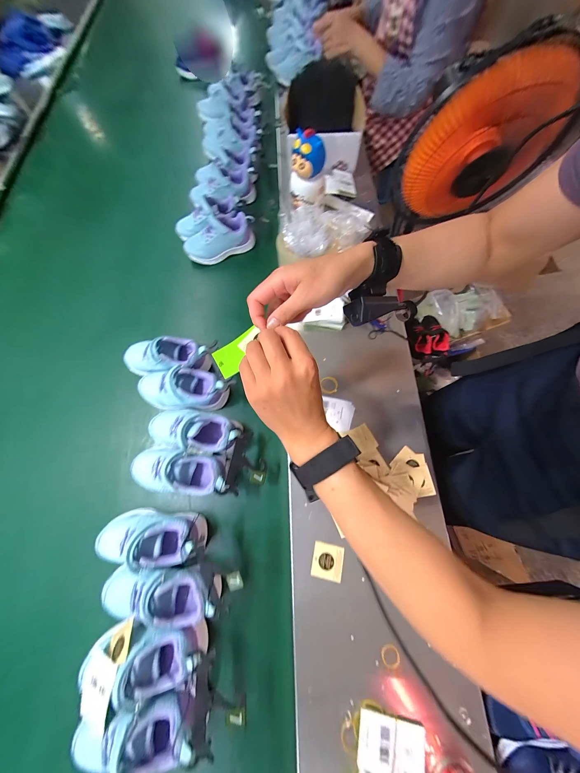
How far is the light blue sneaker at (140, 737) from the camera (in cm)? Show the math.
Edge pixels: (71, 744), (191, 732)
Real span parallel to the image plane ≈ 15.1 cm
Span in the image = √((191 − 71)² + (744 − 732)²) = 121 px
Focal length ≈ 250 px
Depth = focal length × real span ÷ span in the image = 250 × 15.1 ÷ 121 = 31.2 cm
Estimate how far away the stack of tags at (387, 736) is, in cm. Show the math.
Edge pixels: (357, 740), (426, 740)
Real span parallel to the image plane ≈ 8.3 cm
Span in the image = 426 − 357 = 69 px
Depth = focal length × real span ÷ span in the image = 250 × 8.3 ÷ 69 = 30.1 cm
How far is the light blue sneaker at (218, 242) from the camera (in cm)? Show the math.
Edge pixels: (183, 244), (255, 244)
Real span parallel to the image plane ≈ 17.1 cm
Span in the image = 255 − 183 = 72 px
Depth = focal length × real span ÷ span in the image = 250 × 17.1 ÷ 72 = 59.4 cm
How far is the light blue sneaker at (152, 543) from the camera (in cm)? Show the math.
Edge pixels: (95, 538), (208, 538)
Real span parallel to the image plane ≈ 17.2 cm
Span in the image = 208 − 95 = 113 px
Depth = focal length × real span ÷ span in the image = 250 × 17.2 ÷ 113 = 38.1 cm
